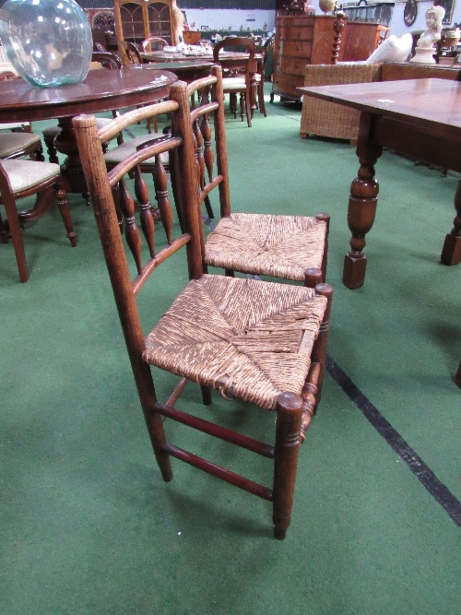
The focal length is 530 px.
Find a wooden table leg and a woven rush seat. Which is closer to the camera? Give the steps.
Wooden table leg: pixel (361, 205), depth ~ 214.5 cm
Woven rush seat: pixel (239, 337), depth ~ 129.4 cm
Depths: 129.4 < 214.5
Closer to the camera: woven rush seat
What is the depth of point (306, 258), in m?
1.61
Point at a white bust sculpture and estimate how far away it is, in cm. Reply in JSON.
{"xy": [429, 36], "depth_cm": 362.9}
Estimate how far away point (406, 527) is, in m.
1.37
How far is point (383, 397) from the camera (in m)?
1.76
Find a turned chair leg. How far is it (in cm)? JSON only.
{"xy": [286, 459], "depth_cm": 116.1}
